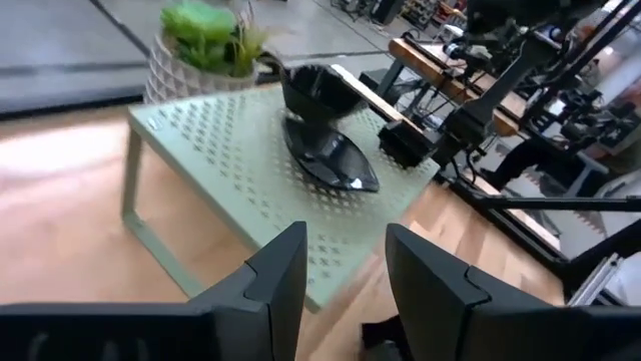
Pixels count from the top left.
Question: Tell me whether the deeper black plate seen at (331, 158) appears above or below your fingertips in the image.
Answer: above

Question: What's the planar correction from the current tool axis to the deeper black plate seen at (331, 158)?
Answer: 0.3 centimeters to the left, then 2.6 centimeters down

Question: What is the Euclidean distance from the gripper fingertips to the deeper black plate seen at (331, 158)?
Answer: 19.3 centimeters

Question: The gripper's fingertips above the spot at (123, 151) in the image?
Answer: no

